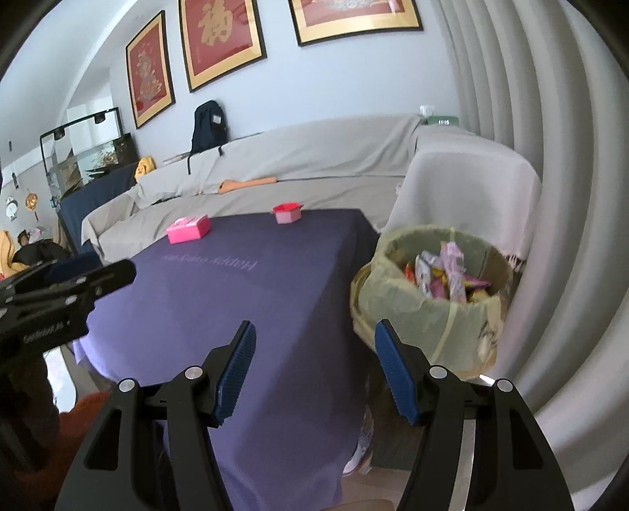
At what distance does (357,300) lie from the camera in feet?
1.176

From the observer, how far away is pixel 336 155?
1053 mm

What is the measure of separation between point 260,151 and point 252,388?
4.111 feet

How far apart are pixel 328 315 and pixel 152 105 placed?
239.6cm

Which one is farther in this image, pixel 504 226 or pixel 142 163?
pixel 142 163

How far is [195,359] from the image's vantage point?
0.223 meters

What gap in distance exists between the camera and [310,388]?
0.240 metres

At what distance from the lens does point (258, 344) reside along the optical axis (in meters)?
0.240

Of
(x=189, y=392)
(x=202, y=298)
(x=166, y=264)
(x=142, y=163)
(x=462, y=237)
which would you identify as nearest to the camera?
(x=189, y=392)

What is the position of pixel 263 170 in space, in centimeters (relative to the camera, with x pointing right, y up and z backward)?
(-28.1, 50.6, -121.7)

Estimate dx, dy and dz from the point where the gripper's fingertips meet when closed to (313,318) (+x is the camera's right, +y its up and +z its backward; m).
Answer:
(-0.004, -0.026, -0.150)

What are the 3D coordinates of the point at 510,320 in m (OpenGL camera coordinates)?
(0.478, -0.138, -0.444)

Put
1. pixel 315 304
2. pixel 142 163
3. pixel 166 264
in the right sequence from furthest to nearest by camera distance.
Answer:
pixel 142 163 → pixel 166 264 → pixel 315 304

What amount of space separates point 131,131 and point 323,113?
2118mm

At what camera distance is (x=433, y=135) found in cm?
60.5

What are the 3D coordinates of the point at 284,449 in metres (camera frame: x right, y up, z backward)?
(-0.030, -0.176, -0.181)

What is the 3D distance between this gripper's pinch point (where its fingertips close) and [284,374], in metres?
0.111

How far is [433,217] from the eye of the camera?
467mm

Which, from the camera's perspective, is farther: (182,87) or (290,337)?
(182,87)

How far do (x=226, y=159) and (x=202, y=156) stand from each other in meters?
0.222

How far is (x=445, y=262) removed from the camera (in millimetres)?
307

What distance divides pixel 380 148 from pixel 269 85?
0.838 metres

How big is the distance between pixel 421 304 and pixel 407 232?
18.3 cm

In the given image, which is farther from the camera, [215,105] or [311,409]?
[215,105]

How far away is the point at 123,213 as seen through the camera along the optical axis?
5.157 ft

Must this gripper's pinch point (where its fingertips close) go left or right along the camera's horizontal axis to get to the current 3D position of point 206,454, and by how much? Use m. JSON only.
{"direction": "left", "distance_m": 0.029}

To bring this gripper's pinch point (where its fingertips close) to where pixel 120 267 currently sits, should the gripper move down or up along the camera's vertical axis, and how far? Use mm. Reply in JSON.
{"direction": "up", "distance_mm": 35}
